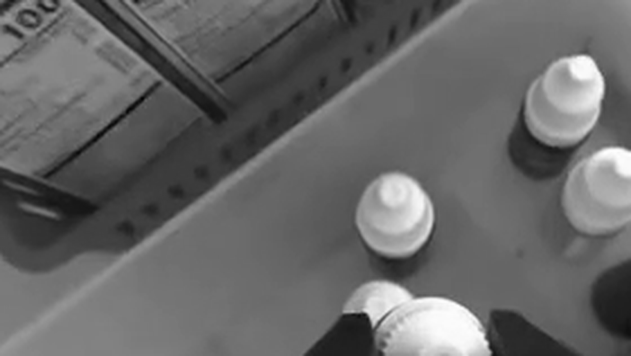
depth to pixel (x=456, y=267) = 194 mm.
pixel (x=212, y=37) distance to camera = 160 mm.
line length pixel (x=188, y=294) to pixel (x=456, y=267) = 73 mm.
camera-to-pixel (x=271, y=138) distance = 162 mm.
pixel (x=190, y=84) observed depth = 172 mm.
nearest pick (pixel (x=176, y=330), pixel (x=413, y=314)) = Pixel (x=413, y=314).
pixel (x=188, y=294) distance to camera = 161 mm.
